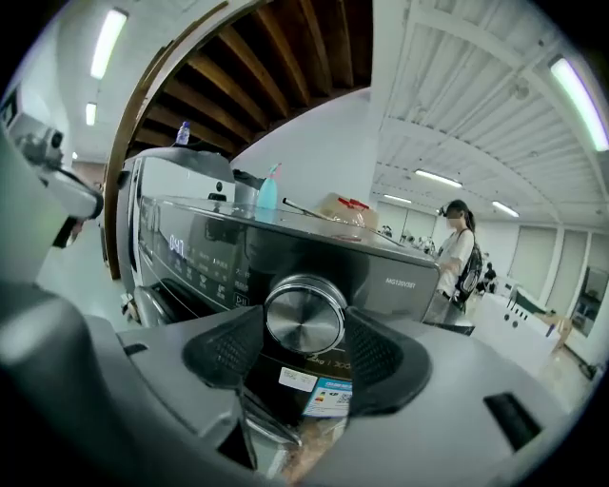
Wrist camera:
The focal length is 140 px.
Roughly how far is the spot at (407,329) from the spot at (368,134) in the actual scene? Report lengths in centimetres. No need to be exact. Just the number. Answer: 213
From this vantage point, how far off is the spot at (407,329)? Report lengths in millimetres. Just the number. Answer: 52
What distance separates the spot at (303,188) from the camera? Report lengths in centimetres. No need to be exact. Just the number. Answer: 160
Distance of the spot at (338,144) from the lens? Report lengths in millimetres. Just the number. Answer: 1447
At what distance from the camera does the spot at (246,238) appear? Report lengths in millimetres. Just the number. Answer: 120
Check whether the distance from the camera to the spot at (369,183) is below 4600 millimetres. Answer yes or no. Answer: Yes
